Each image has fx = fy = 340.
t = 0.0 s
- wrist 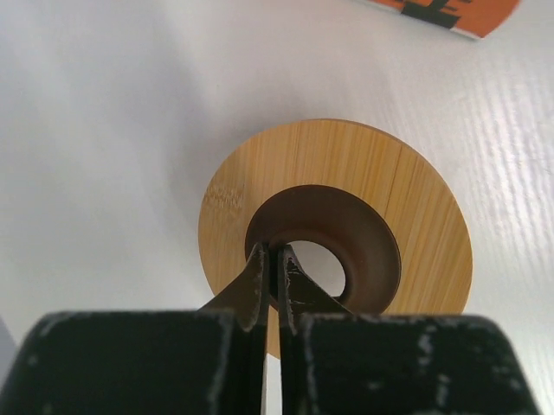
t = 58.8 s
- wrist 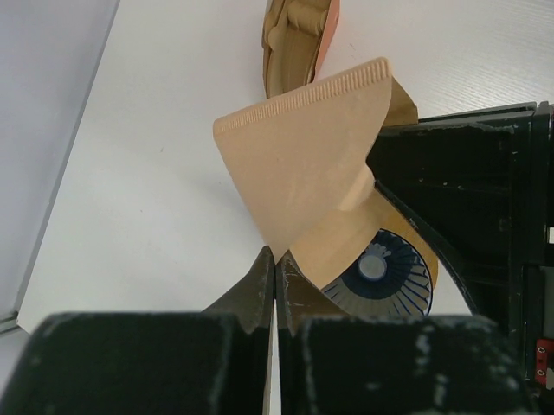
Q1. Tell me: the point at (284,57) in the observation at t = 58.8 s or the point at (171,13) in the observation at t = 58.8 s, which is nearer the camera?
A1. point at (284,57) in the observation at t = 58.8 s

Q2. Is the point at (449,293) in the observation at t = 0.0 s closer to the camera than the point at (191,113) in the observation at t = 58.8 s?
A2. yes

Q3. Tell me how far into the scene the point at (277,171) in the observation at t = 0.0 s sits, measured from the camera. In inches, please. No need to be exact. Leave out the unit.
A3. 5

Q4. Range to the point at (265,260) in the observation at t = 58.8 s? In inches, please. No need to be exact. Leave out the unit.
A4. 5

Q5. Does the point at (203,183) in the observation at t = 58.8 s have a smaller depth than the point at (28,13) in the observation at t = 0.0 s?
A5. no

